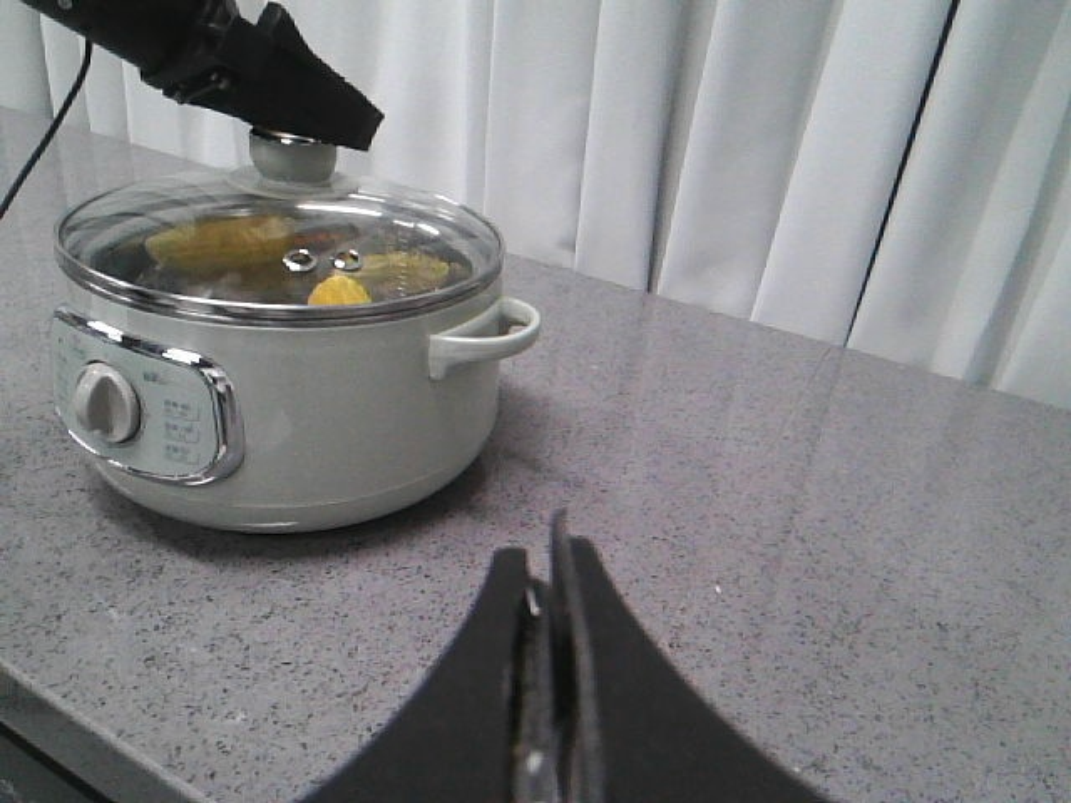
Would it be wrong to call the pot @ [285, 333] the larger one compared with the knob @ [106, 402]?
Answer:
no
Is the knob more likely than the pot @ [285, 333] to fit entirely within the robot hand?
Answer:
yes
